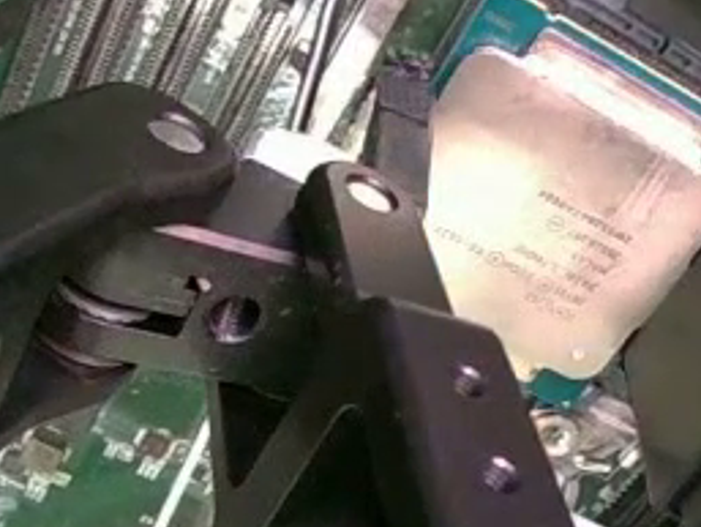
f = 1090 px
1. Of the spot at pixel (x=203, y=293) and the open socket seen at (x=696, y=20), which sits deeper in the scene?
open socket seen at (x=696, y=20)
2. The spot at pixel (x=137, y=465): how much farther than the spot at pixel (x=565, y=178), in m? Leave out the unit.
0.058
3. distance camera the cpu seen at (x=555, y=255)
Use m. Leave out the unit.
0.148
